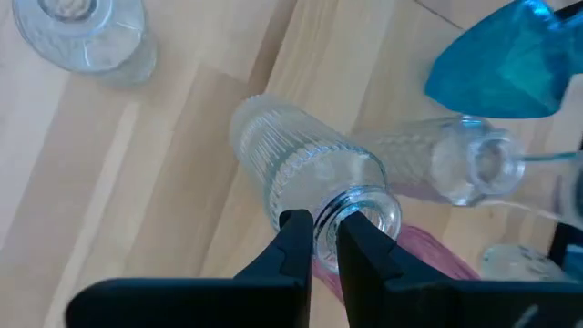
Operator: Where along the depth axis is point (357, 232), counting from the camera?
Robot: around 82mm
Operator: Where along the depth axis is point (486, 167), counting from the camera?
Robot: around 153mm
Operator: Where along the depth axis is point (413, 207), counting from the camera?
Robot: around 345mm
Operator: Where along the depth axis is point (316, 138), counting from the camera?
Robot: around 126mm
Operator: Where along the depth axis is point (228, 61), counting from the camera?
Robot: around 279mm
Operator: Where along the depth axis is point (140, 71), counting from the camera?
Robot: around 235mm
